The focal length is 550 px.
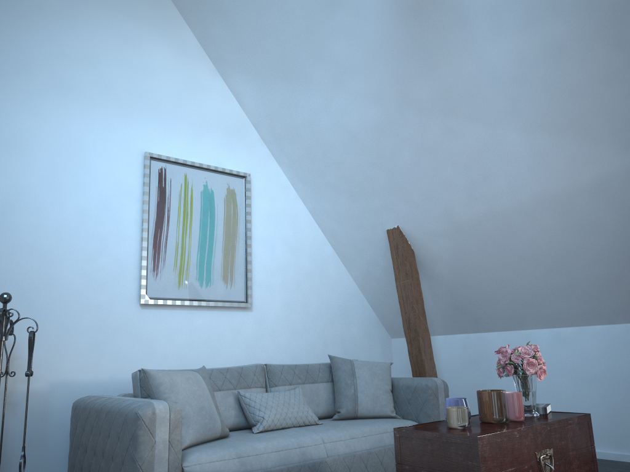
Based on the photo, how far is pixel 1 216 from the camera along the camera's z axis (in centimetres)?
356

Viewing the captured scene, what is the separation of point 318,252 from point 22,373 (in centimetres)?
270

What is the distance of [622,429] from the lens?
388 cm

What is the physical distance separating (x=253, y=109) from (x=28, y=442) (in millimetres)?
3111

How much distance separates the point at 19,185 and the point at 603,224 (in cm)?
390

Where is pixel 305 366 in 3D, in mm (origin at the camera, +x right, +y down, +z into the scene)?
(-72, 992, 4140)

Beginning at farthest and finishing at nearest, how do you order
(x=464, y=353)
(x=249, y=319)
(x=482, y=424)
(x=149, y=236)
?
(x=464, y=353) → (x=249, y=319) → (x=149, y=236) → (x=482, y=424)

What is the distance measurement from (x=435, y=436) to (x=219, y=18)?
373 cm

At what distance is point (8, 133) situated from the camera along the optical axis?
12.1 ft

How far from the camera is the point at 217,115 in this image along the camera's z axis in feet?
15.7

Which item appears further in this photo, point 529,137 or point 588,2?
point 529,137

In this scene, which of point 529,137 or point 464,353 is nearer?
point 529,137

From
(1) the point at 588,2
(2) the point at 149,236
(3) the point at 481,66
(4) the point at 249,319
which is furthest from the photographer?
(4) the point at 249,319

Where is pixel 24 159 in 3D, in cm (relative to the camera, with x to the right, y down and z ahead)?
(-198, -52, 372)

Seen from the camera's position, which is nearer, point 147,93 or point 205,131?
point 147,93

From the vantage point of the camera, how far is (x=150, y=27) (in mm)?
4538

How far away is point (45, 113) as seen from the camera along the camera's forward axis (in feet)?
12.7

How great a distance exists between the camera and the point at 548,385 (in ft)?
14.2

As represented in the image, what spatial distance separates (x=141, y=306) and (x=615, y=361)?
3.49 metres

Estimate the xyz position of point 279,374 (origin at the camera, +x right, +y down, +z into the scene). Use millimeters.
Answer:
(-256, 1005, 3952)

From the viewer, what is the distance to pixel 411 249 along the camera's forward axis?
4.72 metres

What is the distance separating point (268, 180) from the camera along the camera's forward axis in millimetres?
5022

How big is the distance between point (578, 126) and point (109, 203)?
3.23 metres
